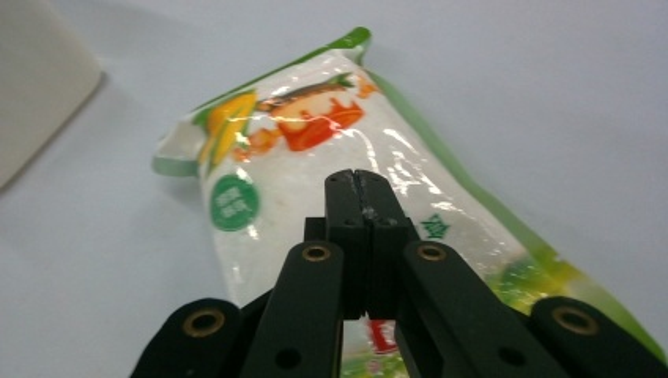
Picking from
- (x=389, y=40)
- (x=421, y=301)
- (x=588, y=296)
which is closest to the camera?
(x=421, y=301)

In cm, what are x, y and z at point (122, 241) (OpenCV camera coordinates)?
(-12.6, 3.2, 20.4)

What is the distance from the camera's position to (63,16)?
33.3 centimetres

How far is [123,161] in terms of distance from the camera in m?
0.234

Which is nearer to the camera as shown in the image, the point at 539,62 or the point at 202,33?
the point at 539,62

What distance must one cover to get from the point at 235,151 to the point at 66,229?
0.131 metres

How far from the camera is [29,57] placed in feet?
0.688

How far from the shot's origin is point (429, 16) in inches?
9.86

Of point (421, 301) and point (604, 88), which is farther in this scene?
point (604, 88)

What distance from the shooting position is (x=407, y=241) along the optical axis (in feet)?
0.267

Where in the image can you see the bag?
(300, 134)

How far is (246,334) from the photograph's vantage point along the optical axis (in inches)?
2.37

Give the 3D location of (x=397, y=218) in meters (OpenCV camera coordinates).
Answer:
(0.016, 0.007, 0.084)

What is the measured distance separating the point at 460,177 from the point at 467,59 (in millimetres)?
90

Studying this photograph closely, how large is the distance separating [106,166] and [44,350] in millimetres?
115

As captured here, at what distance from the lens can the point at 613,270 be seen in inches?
6.09

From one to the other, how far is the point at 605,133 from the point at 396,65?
12.8cm

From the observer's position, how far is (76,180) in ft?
0.764
